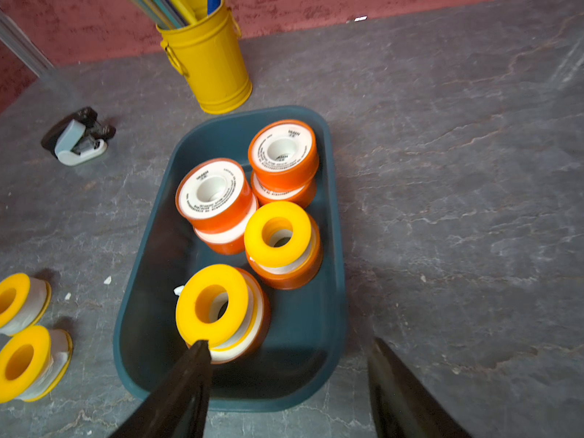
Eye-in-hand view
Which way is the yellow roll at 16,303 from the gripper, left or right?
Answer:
Going by the photo, left.
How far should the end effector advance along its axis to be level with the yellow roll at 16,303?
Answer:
Looks like 12.5 centimeters.
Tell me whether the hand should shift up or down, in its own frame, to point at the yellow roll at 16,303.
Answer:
The gripper should go down.
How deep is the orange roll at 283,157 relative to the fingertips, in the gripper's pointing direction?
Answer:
19.8 centimeters or so.
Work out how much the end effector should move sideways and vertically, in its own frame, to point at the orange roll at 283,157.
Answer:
Move 0.4 centimeters left and 2.2 centimeters up.
